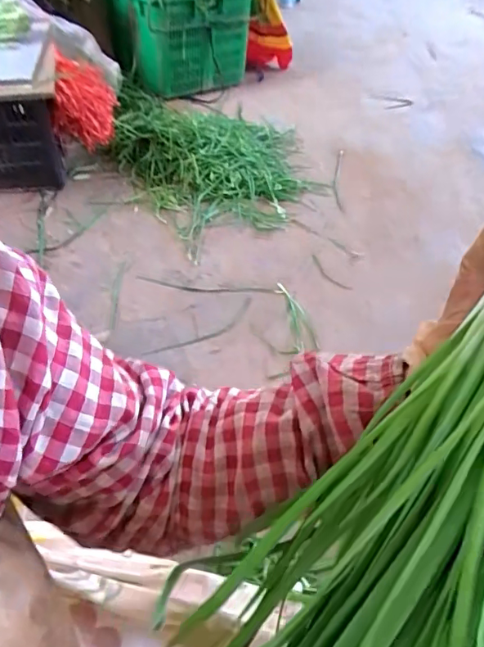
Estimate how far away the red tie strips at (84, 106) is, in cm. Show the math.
Opposite edges: (56, 48), (91, 151)
Real span ≈ 30.1 cm
Apparent span = √((91 - 56)² + (151 - 48)²) = 109 px
Focal length ≈ 490 px
Distance from the camera = focal length · real span / apparent span = 490 · 30.1 / 109 = 135.3 cm
